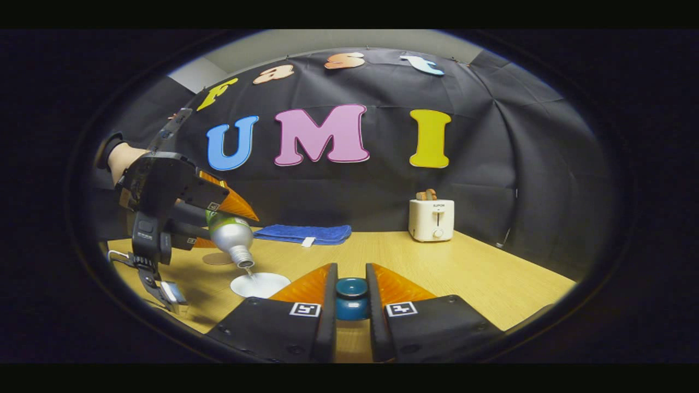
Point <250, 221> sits 0.675 meters from the camera.
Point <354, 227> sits 0.661 meters from the camera.
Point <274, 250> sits 0.418 meters from the camera.
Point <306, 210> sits 0.647 meters from the camera.
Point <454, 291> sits 0.181 meters from the camera.
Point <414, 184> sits 0.595 meters from the camera.
